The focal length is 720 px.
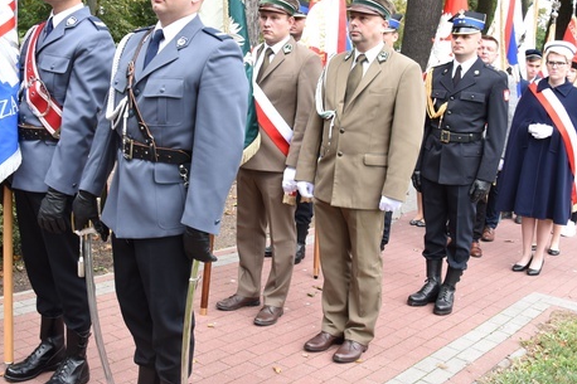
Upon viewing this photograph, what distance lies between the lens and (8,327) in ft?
12.9

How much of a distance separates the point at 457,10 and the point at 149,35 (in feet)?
19.6

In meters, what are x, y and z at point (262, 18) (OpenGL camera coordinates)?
(-0.19, 1.28, -5.23)

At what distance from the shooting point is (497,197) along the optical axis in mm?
7677

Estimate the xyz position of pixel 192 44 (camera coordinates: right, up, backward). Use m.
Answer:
(-0.44, 0.67, -3.21)

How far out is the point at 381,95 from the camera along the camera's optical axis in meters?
4.47

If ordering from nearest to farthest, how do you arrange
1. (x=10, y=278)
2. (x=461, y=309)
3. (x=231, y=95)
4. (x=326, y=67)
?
(x=231, y=95) < (x=10, y=278) < (x=326, y=67) < (x=461, y=309)

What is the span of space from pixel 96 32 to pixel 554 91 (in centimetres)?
496

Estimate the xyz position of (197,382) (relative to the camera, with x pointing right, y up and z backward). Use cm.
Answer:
(-53, -109, -416)

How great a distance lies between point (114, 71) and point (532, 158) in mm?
4999

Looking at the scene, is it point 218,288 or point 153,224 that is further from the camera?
point 218,288

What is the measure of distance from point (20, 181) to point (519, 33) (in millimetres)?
9549

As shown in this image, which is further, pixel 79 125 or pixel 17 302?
pixel 17 302

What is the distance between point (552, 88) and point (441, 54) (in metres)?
1.83

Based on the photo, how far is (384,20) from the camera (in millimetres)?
4471

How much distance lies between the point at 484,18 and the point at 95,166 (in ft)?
12.1

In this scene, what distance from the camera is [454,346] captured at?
16.4 ft

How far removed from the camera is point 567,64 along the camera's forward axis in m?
7.05

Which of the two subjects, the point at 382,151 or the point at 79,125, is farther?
the point at 382,151

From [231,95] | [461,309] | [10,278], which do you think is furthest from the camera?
[461,309]

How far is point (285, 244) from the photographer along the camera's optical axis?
17.3ft

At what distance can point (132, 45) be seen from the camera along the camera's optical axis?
3.43m

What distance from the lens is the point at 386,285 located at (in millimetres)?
6383
